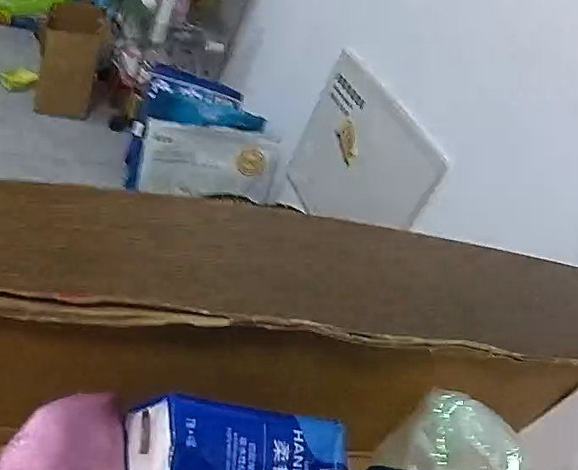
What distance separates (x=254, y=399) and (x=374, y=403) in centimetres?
4.6

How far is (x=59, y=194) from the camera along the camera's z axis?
306 millimetres

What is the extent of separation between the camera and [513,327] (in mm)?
394

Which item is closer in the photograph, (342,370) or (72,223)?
(342,370)

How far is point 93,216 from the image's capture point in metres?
0.304

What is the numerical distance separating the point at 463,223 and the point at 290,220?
2.233 feet

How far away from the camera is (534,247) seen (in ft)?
2.828

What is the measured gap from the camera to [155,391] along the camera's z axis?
190mm

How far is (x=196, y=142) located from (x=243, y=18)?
0.566 metres

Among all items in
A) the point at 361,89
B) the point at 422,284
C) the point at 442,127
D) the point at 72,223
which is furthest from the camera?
the point at 361,89

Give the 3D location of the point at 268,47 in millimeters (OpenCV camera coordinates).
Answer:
(-43, -498, 1640)

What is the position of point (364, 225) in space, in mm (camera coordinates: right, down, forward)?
(48, -7, 403)

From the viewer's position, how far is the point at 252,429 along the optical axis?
0.171 m

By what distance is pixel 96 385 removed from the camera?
0.592 feet

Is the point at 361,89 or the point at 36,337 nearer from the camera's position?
the point at 36,337

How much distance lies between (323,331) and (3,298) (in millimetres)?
95

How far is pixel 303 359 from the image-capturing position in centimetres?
19.9

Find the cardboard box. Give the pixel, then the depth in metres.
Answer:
(37, 333), 0.163 metres
